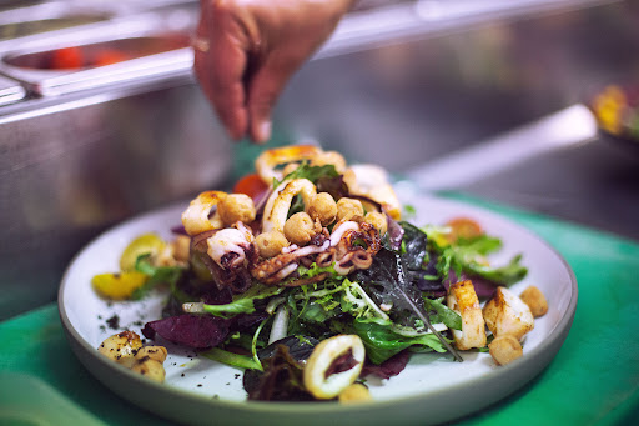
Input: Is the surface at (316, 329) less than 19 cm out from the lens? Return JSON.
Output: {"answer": false}
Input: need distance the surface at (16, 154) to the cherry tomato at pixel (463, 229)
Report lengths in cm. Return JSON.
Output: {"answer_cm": 26.4}
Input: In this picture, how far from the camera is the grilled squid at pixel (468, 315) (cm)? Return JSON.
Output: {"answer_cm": 43.8}
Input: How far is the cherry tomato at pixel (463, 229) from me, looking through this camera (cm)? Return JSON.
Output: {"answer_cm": 55.8}
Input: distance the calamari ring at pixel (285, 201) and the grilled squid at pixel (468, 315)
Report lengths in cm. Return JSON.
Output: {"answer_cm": 10.5}
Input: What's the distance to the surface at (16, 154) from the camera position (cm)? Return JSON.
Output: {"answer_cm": 50.0}
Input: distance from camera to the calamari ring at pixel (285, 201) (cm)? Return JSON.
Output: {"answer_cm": 45.2}
